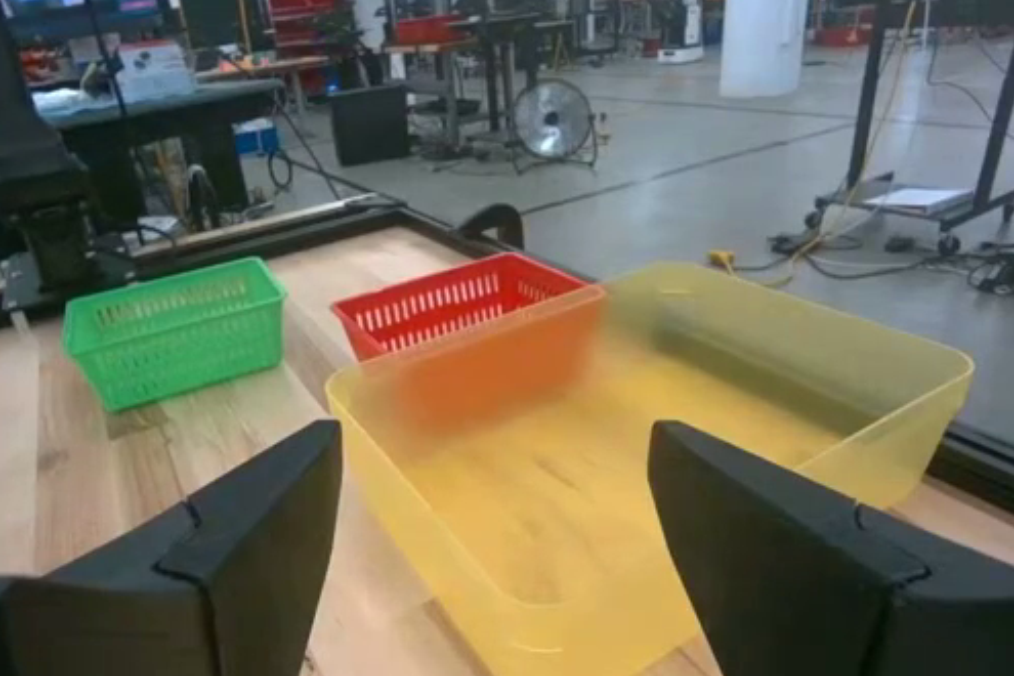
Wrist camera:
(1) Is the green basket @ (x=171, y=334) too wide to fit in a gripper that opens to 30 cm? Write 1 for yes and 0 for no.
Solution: 0
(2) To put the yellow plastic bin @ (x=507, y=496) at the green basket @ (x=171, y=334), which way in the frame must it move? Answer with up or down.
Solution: up
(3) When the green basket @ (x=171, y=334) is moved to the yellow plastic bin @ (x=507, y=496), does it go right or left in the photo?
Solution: right
